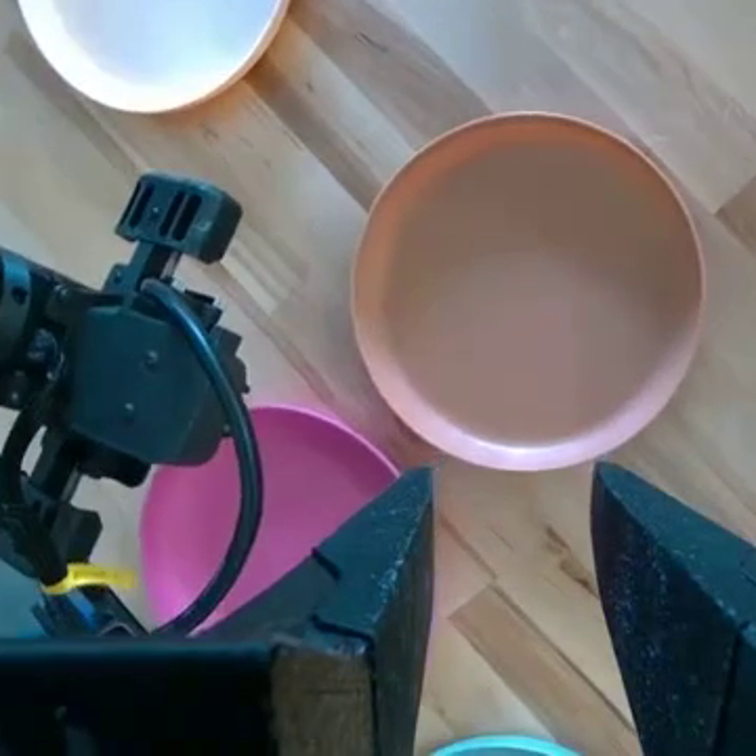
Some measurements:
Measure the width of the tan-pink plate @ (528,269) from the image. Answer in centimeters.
18.6 cm
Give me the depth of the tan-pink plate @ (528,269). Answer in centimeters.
37.1 cm
